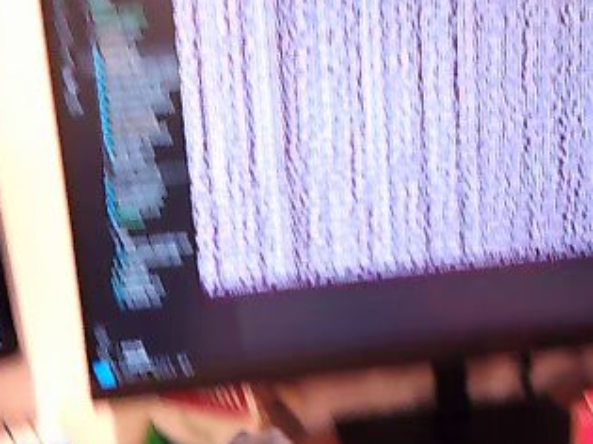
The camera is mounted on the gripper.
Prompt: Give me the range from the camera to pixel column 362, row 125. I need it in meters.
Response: roughly 0.514 m

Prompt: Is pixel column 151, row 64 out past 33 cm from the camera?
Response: yes

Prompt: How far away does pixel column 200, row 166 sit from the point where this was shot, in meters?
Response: roughly 0.483 m

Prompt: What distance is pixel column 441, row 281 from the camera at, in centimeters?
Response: roughly 54.6 cm

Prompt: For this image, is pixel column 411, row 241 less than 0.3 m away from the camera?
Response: no

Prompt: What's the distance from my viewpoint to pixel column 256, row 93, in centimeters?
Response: roughly 48.4 cm

